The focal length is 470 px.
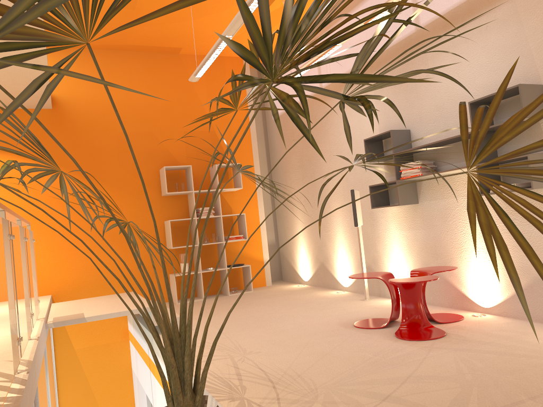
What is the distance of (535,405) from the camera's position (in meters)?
2.26

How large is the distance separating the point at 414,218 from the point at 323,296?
1.75 meters

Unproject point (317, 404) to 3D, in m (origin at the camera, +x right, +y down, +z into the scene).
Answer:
(0.25, 1.09, 2.55)

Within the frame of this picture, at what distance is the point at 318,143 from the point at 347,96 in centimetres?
503

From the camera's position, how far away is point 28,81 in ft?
18.0

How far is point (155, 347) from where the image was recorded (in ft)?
15.4

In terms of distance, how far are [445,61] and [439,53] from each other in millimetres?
117

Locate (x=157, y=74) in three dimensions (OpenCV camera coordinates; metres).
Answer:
(-1.77, -2.00, 7.30)

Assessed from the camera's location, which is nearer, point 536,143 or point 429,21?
point 536,143

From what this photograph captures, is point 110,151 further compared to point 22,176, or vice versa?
point 110,151

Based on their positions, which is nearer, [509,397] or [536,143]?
[536,143]

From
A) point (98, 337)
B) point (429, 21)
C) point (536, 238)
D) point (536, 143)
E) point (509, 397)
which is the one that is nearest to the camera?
point (536, 143)

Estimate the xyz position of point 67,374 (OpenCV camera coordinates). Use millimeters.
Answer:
(-2807, 2348, 6457)

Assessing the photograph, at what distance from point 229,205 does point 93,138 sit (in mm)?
2278

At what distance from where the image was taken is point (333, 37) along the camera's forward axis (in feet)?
4.33

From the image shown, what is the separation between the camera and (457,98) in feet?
14.3

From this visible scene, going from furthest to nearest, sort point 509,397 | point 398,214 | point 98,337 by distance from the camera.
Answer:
1. point 98,337
2. point 398,214
3. point 509,397

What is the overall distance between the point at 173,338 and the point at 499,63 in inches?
138

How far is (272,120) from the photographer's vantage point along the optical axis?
8070mm

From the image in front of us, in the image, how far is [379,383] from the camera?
2775mm

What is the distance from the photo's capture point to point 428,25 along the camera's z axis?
4.61 meters

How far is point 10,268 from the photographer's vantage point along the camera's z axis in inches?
92.4

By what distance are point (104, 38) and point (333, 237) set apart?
4267mm
